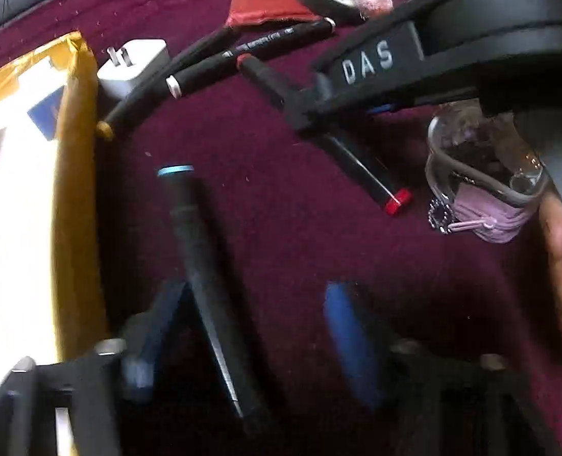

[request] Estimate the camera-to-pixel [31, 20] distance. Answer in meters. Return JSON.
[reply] {"result_m": 0.363}
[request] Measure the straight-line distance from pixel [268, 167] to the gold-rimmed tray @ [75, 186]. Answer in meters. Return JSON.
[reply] {"result_m": 0.103}
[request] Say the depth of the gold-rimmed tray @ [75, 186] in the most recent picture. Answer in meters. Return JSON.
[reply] {"result_m": 0.129}
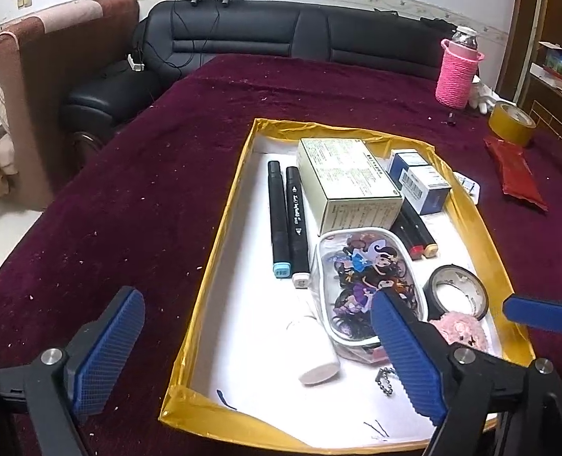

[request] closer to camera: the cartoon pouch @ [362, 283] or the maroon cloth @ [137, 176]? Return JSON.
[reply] {"result": "cartoon pouch"}
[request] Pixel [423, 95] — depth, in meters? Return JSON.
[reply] {"result_m": 0.612}
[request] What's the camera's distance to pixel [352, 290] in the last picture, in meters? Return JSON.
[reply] {"result_m": 0.203}
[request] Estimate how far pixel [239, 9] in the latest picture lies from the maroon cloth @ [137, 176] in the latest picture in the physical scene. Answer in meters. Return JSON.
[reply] {"result_m": 1.446}
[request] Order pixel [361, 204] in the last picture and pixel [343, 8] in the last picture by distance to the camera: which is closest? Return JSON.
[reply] {"result": "pixel [361, 204] in the last picture"}
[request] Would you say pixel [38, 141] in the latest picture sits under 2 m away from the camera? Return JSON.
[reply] {"result": true}
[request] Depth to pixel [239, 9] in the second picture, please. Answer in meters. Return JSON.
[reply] {"result_m": 1.310}
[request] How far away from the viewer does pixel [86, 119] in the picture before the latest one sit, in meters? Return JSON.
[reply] {"result_m": 0.162}
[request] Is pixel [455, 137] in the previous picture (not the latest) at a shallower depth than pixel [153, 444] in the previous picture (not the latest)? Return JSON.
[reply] {"result": false}
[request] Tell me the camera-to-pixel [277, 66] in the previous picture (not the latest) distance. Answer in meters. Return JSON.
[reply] {"result_m": 0.212}
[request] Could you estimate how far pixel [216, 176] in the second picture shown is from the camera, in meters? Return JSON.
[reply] {"result_m": 0.333}
